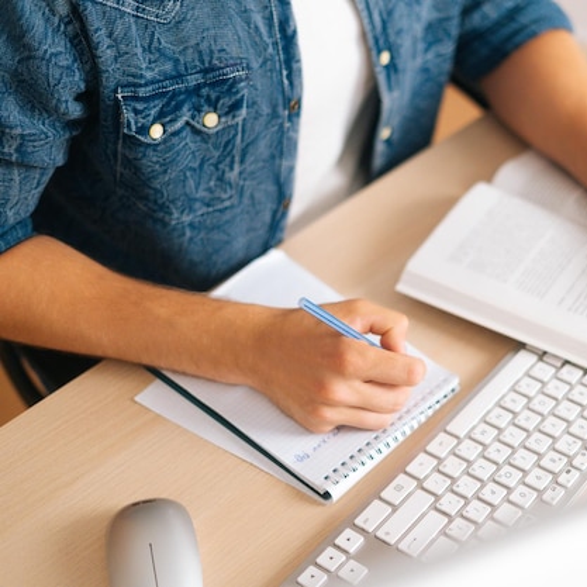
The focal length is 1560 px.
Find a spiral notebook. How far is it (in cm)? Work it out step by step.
Pixel: (269, 423)
Endpoints: (154, 372), (393, 445)
Size in the image = √((393 - 154)² + (445 - 372)²) = 250 px
Real size ≈ 16.1 cm
Depth = focal length × real size / size in the image = 1560 × 16.1 / 250 = 100.5 cm
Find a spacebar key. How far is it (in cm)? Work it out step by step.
Pixel: (491, 392)
Endpoints: (451, 432), (531, 351)
Size in the image = √((531 - 451)² + (432 - 351)²) = 114 px
Real size ≈ 7.5 cm
Depth = focal length × real size / size in the image = 1560 × 7.5 / 114 = 102.6 cm
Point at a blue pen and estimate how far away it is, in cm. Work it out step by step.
Pixel: (332, 321)
Endpoints: (300, 300), (379, 346)
Size in the image = √((379 - 300)² + (346 - 300)²) = 91 px
Real size ≈ 5.8 cm
Depth = focal length × real size / size in the image = 1560 × 5.8 / 91 = 99.4 cm
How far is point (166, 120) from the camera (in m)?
1.064
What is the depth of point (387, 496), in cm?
95.4
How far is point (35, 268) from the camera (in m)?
1.037
